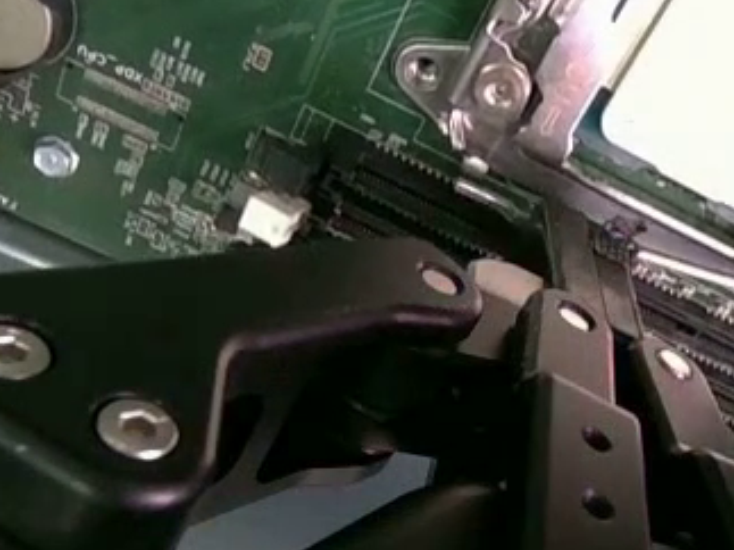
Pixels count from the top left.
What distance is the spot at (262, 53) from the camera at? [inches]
6.2 in.
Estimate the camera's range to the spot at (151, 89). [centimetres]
16.4 cm.
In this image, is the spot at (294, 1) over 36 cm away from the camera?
Nope.
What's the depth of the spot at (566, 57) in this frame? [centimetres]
13.9 cm.
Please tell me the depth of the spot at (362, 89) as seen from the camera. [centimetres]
15.6 cm.
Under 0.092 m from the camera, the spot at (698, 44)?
Nope.
